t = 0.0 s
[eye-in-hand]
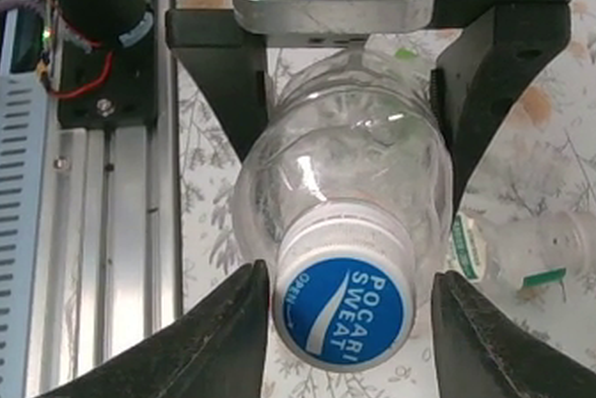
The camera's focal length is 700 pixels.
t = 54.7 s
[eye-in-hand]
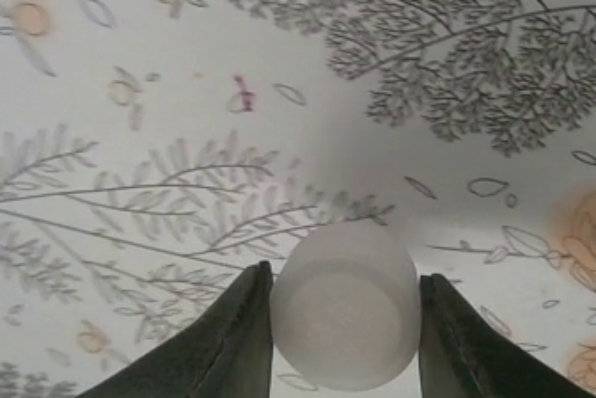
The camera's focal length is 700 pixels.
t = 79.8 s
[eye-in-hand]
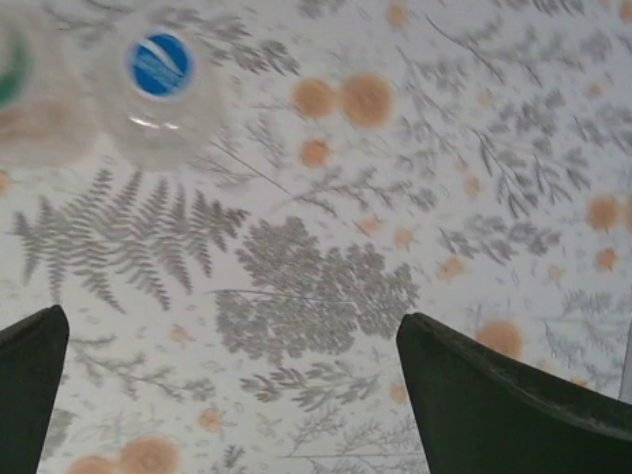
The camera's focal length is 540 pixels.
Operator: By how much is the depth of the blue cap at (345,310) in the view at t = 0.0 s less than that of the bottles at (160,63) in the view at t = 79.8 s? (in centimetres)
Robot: 7.0 centimetres
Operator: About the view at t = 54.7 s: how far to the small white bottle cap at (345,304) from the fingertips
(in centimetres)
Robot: 1.3 centimetres
